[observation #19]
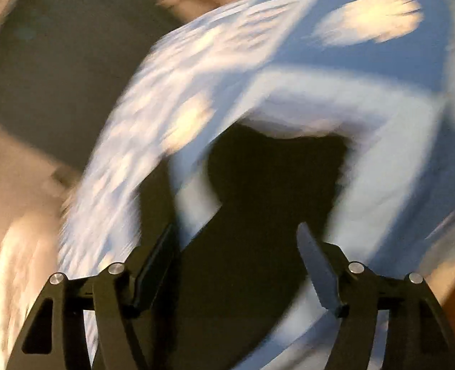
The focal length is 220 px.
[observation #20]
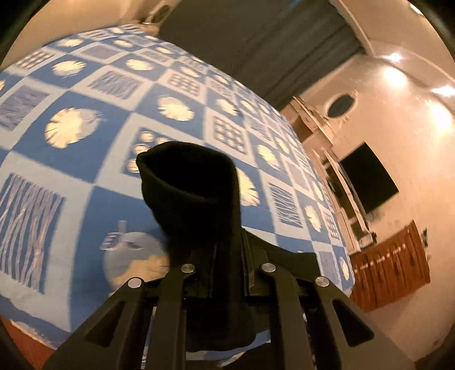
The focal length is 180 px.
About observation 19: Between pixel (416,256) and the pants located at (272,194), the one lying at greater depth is the pants located at (272,194).
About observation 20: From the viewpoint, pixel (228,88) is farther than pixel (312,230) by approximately 37.0 cm.
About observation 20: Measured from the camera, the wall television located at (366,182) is 156.9 cm away.
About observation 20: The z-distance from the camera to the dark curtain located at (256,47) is 206.9 cm.
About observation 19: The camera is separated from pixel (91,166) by 127.0 cm.
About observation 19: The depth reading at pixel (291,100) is 22.2 cm.
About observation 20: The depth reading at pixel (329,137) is 229.0 cm.
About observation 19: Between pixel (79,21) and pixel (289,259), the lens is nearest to pixel (289,259).
